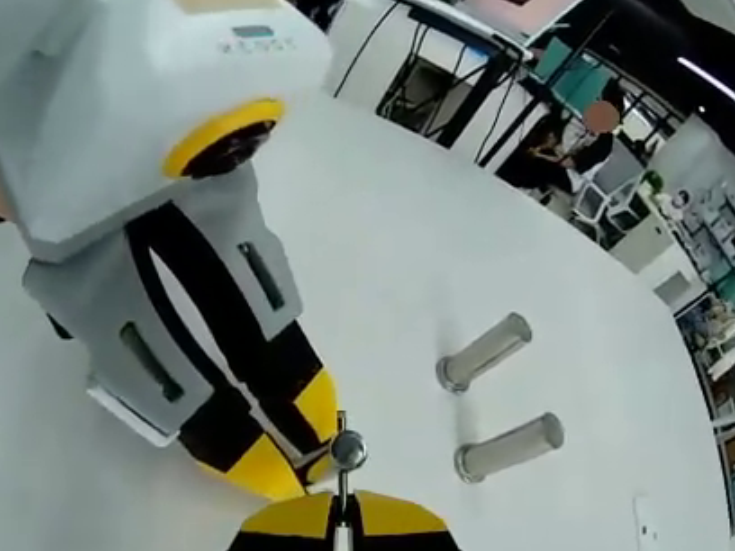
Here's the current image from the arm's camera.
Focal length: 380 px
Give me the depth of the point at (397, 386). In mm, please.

roughly 214 millimetres

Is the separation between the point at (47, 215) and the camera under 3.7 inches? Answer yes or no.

yes

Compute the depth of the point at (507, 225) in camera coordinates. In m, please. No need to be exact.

roughly 0.43 metres

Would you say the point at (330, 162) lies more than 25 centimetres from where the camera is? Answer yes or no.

yes

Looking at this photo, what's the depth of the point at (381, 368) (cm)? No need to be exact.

roughly 22 centimetres

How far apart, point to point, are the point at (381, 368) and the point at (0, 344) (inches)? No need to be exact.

roughly 8 inches

